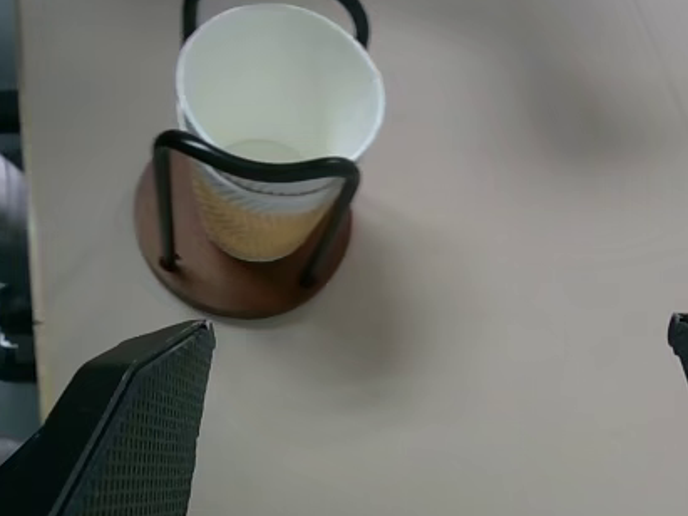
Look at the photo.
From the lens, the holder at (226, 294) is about 31.3 cm away.
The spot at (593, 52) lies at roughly 42.5 cm from the camera.
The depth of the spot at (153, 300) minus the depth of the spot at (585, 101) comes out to -9.8 cm.
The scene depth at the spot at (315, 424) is 30.7 cm.
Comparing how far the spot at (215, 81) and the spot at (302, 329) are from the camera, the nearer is the spot at (215, 81).
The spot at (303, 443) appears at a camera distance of 30.3 cm.
